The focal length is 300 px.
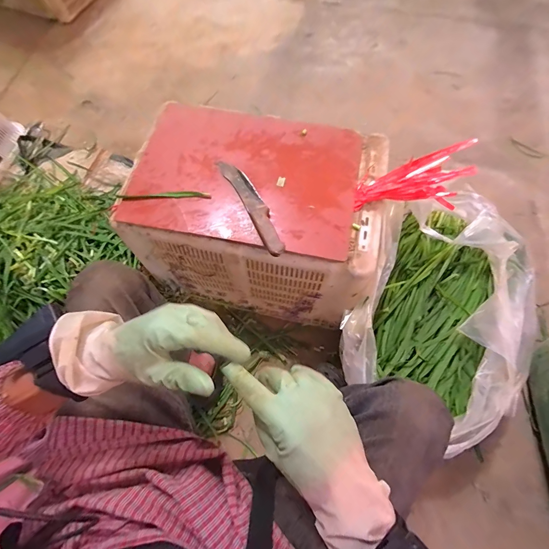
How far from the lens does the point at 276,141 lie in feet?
2.367

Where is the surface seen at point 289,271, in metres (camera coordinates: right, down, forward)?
(0.033, -0.006, 0.655)

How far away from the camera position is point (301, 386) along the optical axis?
296mm

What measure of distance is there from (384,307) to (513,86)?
50.86 inches

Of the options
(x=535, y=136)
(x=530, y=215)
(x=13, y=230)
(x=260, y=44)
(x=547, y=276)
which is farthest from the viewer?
(x=260, y=44)

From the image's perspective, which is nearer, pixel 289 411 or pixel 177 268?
pixel 289 411

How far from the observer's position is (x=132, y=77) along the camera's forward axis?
50.77 inches

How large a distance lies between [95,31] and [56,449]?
75.83 inches

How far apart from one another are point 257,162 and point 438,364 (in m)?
0.612

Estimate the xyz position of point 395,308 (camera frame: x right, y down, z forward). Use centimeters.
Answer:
(30.6, 8.5, 75.8)

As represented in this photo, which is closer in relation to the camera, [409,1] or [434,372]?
[434,372]

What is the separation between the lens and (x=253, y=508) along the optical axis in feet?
1.336

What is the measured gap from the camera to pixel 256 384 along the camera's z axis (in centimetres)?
28.5

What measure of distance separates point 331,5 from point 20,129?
1580 millimetres

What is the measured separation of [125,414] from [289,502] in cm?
27.2

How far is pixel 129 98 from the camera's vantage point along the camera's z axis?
49.27 inches

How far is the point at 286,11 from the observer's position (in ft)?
4.839

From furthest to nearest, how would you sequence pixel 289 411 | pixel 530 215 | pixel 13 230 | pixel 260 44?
pixel 260 44, pixel 530 215, pixel 13 230, pixel 289 411

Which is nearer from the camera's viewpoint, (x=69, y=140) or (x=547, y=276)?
(x=547, y=276)

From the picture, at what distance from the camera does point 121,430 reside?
1.425 feet

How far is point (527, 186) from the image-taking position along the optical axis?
1.127 m

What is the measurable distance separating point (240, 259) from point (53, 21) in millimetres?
1918

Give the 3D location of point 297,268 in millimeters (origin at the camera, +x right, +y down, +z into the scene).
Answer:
(49, -12, 642)
